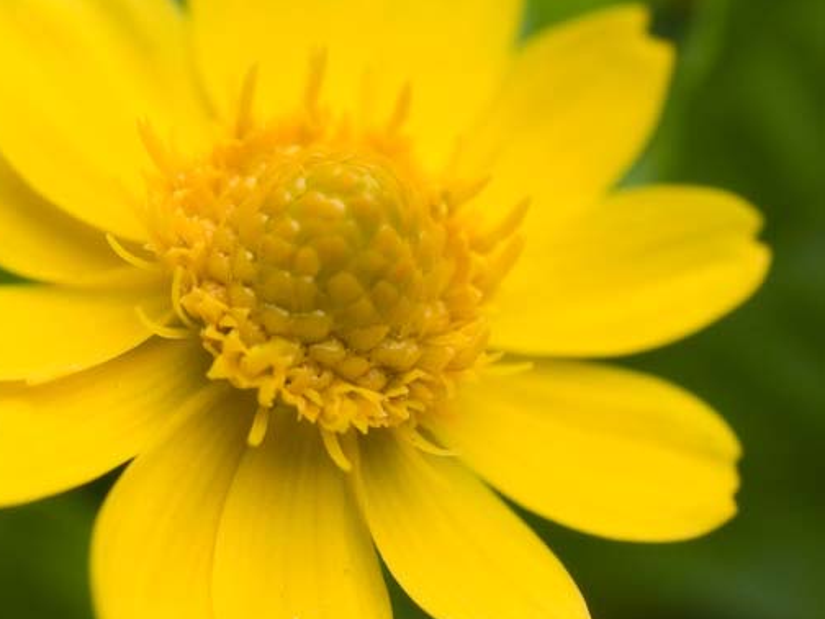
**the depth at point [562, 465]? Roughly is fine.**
Roughly 8 centimetres from the viewpoint.

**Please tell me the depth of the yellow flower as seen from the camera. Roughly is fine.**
8 centimetres.

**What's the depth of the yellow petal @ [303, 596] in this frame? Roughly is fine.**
About 8 centimetres from the camera.

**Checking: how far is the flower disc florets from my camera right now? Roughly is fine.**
The camera is 8 centimetres from the flower disc florets.

